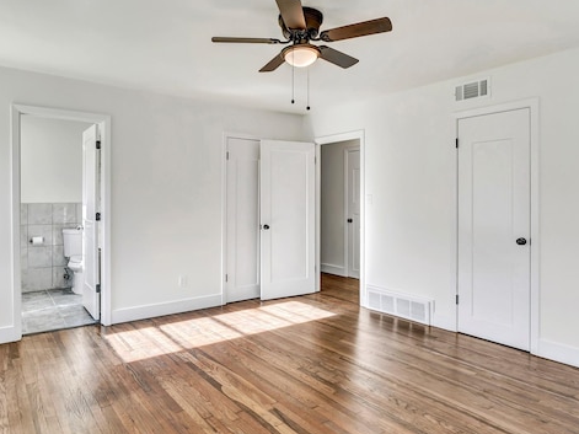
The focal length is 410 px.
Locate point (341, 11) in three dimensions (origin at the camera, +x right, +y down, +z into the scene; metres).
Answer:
(0.32, -1.28, 2.59)

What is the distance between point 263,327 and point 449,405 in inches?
78.6

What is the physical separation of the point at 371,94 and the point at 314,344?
2.76 metres

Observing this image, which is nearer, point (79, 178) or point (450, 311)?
point (450, 311)

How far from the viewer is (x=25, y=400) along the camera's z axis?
258 centimetres

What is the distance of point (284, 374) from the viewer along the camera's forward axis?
3053mm

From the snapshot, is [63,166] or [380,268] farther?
[63,166]

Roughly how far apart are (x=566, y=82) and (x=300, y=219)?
10.4 feet

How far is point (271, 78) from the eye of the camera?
12.9ft

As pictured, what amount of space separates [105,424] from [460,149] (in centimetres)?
371

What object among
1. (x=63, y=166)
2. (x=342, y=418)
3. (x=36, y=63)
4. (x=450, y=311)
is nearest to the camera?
(x=342, y=418)

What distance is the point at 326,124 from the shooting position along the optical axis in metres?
5.45

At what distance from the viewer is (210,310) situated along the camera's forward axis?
15.7 feet

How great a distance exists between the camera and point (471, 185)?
157 inches

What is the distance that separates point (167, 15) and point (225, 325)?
2.92 m

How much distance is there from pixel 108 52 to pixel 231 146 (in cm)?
204

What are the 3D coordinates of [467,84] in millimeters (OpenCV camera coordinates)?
(1671, -1249, 3969)

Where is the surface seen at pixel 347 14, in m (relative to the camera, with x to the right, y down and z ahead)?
(0.36, -1.28, 2.63)

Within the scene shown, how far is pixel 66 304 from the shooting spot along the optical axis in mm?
4931

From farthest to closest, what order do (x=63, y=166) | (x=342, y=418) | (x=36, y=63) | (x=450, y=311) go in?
(x=63, y=166)
(x=450, y=311)
(x=36, y=63)
(x=342, y=418)

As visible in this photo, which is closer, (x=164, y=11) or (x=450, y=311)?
(x=164, y=11)

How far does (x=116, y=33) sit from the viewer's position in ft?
9.48

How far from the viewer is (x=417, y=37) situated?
9.96ft
